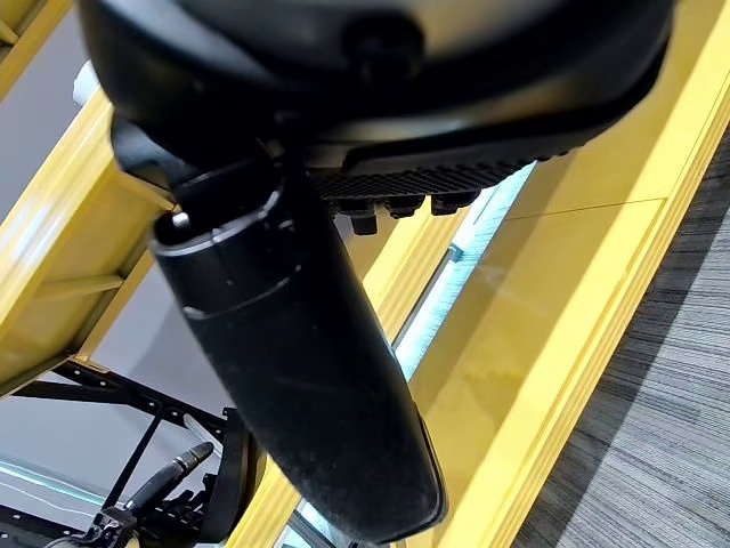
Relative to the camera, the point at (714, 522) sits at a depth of forty-seven centimetres.
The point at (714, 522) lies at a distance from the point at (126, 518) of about seventy-seven centimetres.
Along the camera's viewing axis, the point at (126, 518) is thirty-eight centimetres out.
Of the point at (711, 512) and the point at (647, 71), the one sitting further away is the point at (711, 512).
